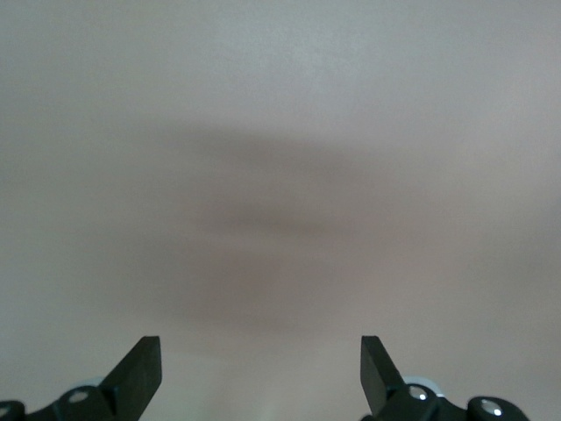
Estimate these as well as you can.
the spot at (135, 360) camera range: 128 millimeters
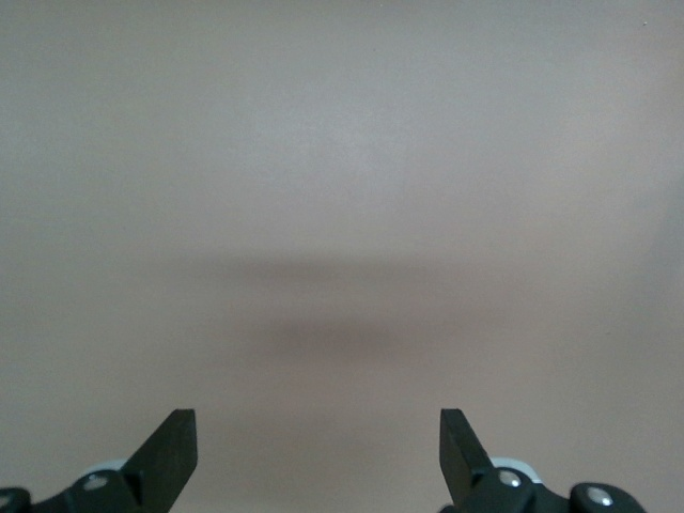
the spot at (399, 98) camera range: 483 millimeters
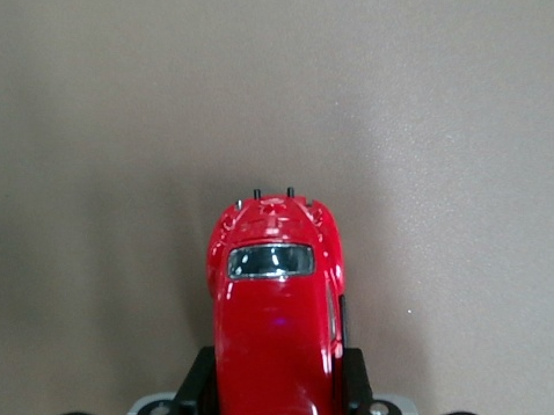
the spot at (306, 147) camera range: 154 millimeters
